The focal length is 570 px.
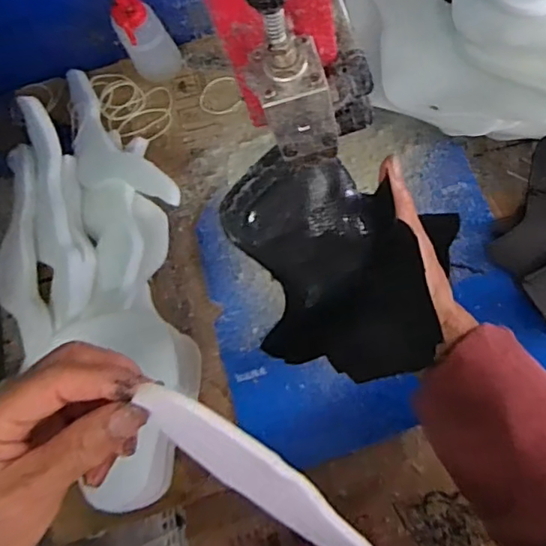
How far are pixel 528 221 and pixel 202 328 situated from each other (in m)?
0.342

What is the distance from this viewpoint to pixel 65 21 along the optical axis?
700 millimetres

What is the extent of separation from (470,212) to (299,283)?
0.237m

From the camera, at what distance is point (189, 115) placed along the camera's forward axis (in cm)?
65.3

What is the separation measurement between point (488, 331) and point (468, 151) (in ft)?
0.868

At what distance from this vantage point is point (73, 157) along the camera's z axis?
630 mm

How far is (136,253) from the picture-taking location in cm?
56.9

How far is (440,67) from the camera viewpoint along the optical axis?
21.41 inches

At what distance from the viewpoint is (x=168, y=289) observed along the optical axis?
59.4 cm

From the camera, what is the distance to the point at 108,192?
597mm

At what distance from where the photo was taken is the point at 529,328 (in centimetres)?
52.6

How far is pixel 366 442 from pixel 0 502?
12.99 inches

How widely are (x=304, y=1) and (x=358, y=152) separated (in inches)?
13.52

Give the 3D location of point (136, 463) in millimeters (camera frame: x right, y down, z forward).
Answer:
(-97, 139, 466)

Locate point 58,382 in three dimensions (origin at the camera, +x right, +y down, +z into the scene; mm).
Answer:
(-98, 49, 295)

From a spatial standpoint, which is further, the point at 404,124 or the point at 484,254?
the point at 404,124

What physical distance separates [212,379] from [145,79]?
35.2 cm

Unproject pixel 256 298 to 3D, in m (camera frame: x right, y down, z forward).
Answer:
(-0.012, 0.021, 0.574)

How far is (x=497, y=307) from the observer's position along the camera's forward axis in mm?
534
